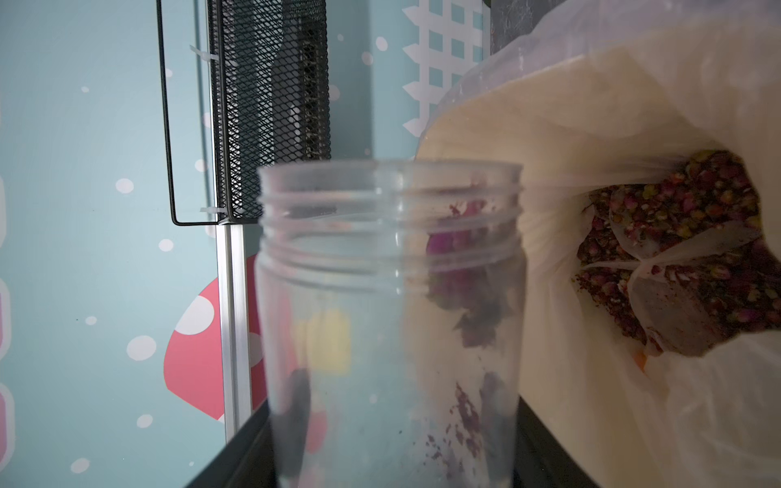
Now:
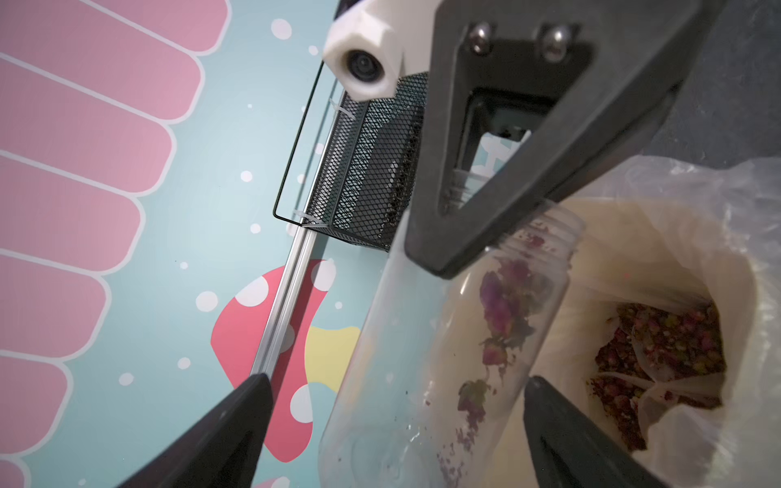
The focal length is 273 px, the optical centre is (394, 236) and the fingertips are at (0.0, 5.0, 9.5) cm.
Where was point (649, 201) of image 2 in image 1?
[644, 35]
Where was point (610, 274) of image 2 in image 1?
[580, 163]
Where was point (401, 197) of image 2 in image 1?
[318, 151]
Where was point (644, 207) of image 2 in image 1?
[637, 49]
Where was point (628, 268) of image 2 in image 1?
[601, 150]
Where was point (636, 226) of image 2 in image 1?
[617, 89]
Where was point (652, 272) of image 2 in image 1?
[627, 146]
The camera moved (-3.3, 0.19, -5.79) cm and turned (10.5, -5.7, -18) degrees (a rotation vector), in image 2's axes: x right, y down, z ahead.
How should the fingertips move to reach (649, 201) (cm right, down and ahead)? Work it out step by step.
In image 1: (644, 35)
Lens distortion: small
With the camera's turn undone = (644, 35) rotated by (-10.5, 5.7, 18) degrees = (718, 175)
Disparity in x = 718 - 649 = 69 px
Pixels from centre = 718 - 394 = 324 px
Depth = (focal length * move right - pixels from centre * move ahead) / disparity = (273 * (-3.3) - 324 * (-5.79)) / 69 = (-900.9 - (-1875.96)) / 69 = 975.06 / 69 = 14.1 cm
Right of the camera = (x - centre x) * depth / focal length = (649 - 394) * 14.1 / 273 = 13.2 cm
Down from the camera = (y - centre y) * depth / focal length = (201 - 236) * 14.1 / 273 = -1.8 cm
From the fingertips = (right, down, depth) - fingertips = (13.2, -1.8, 14.1) - (0.0, 5.0, 9.5) = (13.2, -6.8, 4.6) cm
If I closed now, would that point be between the fingertips? no
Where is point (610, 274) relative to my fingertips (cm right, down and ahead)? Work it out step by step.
In image 1: (580, 163)
Lens distortion: small
With the camera's turn undone = (580, 163) rotated by (-10.5, 5.7, 18) degrees = (627, 279)
Disparity in x = 627 - 610 = 17 px
Pixels from centre = 627 - 394 = 233 px
Depth = (focal length * move right - pixels from centre * move ahead) / disparity = (273 * (-3.3) - 233 * (-5.79)) / 17 = (-900.9 - (-1349.07)) / 17 = 448.17 / 17 = 26.4 cm
Right of the camera ≈ 20.9 cm
Down from the camera ≈ 3.5 cm
From the fingertips = (right, down, depth) - fingertips = (20.9, 3.5, 26.4) - (0.0, 5.0, 9.5) = (20.9, -1.5, 16.9) cm
If I closed now, would that point be between the fingertips? no
